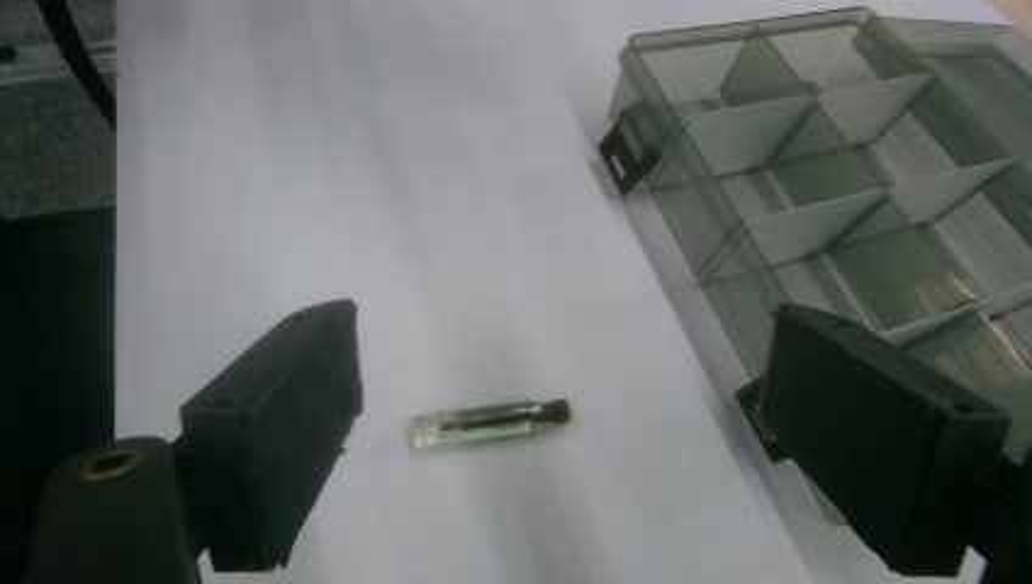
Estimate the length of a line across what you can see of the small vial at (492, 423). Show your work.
Real span ≈ 5.2 cm
Endpoints: (411, 434), (568, 413)
Span in the image = √((568 - 411)² + (434 - 413)²) = 158 px
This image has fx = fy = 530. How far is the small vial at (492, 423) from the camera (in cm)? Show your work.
Depth = focal length · real span / span in the image = 530 · 5.2 / 158 = 17.4 cm
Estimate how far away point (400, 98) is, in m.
0.243
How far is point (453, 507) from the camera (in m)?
0.165
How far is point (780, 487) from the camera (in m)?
0.179
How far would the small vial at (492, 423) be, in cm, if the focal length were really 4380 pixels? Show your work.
Depth = focal length · real span / span in the image = 4380 · 5.2 / 158 = 144.2 cm
